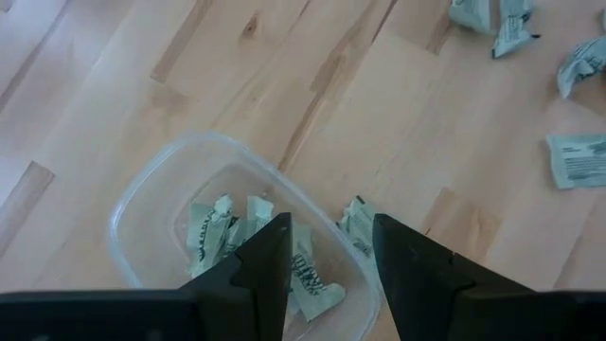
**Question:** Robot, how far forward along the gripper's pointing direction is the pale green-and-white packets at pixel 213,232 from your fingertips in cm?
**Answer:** approx. 6 centimetres

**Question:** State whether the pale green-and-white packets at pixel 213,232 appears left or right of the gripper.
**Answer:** left

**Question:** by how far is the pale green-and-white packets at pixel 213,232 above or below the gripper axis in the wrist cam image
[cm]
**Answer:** down: 4 centimetres

